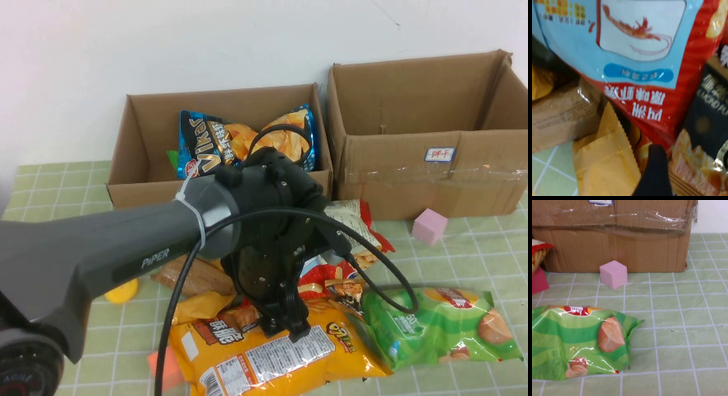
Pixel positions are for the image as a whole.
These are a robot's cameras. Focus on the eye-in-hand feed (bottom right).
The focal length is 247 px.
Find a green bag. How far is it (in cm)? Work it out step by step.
Pixel: (577, 341)
Endpoints: (588, 306), (588, 375)
Size in the image = 375 - 306 = 69 px
Real size ~ 9.0 cm
Depth = focal length * real size / size in the image = 247 * 9.0 / 69 = 32.2 cm
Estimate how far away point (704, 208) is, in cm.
62.0
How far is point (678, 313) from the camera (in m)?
0.424
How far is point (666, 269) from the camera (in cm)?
50.9
